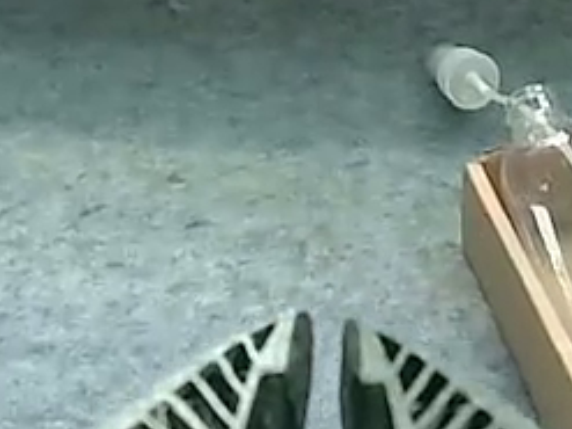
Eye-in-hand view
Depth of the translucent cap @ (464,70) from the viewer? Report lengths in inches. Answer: 16.6 inches
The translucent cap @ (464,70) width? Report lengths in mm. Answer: 26 millimetres
